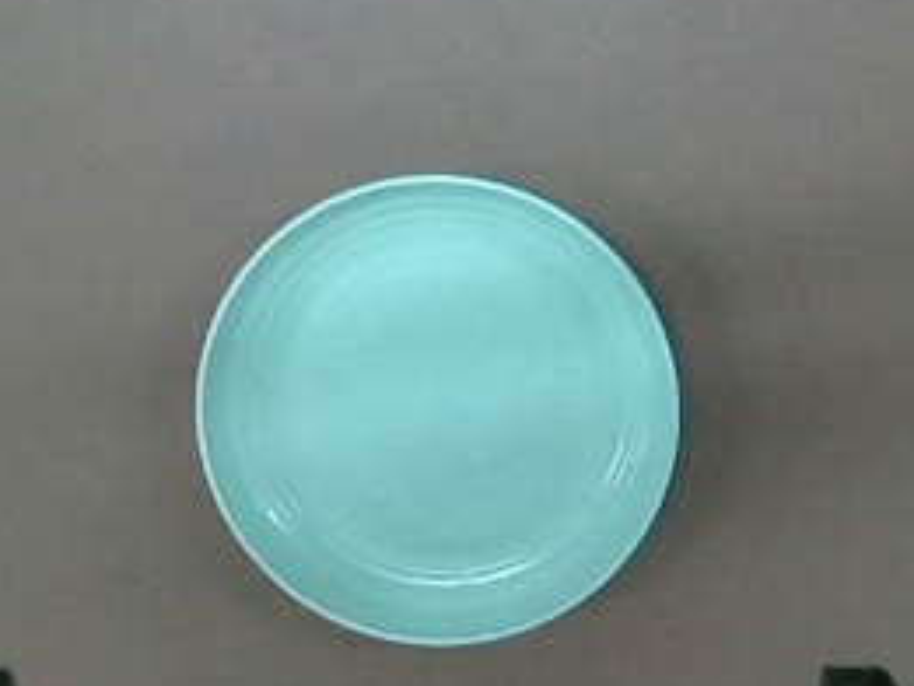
<question>Can I get the width of the green plate? [centimetres] Tell me briefly.</question>
<answer>The estimated width of the green plate is 19.8 cm.</answer>
